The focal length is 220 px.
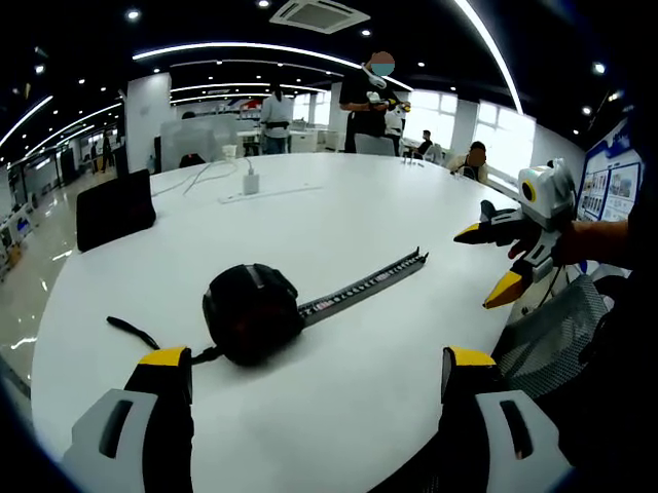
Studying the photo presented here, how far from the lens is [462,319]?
0.829ft

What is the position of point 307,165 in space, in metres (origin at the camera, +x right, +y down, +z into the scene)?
(-0.072, -0.384, 0.925)

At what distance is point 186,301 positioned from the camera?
0.241 m

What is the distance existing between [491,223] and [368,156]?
4.429 ft

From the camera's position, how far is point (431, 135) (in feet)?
15.902

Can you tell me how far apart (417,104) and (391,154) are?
17.181 feet

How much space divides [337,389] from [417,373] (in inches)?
3.47

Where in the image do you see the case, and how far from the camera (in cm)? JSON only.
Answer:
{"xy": [253, 311], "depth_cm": 15.7}

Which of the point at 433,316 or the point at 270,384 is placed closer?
the point at 270,384

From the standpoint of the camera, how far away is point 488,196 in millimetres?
1028

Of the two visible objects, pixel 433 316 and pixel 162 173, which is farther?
pixel 162 173

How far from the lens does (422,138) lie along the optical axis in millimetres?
5090

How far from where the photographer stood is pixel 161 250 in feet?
1.055

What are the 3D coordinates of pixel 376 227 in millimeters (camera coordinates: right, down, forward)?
(115, -51, 461)

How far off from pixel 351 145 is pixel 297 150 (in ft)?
7.608

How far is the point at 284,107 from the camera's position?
8.219 feet

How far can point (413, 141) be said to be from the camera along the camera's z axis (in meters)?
5.031
